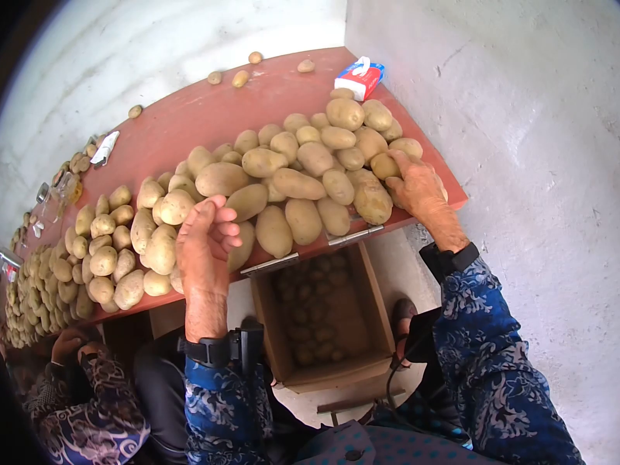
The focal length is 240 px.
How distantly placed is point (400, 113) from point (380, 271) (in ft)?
1.711

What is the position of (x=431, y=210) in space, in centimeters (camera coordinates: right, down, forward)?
(16.0, -3.1, 28.7)

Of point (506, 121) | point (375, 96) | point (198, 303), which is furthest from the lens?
point (375, 96)

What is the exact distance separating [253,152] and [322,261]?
0.456m

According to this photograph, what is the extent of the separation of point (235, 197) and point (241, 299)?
1.582 feet

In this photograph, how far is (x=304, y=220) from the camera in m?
0.361

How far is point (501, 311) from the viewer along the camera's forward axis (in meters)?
0.215

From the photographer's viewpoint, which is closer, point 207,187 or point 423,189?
point 423,189

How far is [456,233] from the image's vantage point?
0.876ft

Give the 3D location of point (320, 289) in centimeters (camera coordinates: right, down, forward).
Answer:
(3.2, 18.1, 73.8)

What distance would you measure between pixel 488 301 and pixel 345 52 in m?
0.895

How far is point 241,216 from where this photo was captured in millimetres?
356

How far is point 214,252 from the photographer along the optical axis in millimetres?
278

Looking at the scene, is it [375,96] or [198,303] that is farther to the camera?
[375,96]

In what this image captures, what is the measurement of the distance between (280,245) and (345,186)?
13.7 cm

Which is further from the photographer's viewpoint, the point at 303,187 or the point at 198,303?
the point at 303,187

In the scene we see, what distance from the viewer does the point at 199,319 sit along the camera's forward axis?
21.9cm

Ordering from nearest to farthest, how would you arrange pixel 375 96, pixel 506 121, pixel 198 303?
1. pixel 198 303
2. pixel 506 121
3. pixel 375 96

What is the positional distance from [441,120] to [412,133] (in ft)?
0.285

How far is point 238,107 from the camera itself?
1.855ft

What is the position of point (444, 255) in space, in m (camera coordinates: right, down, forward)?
(0.179, 0.031, 0.283)

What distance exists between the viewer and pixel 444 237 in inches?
10.58

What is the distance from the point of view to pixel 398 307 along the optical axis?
70.4 centimetres
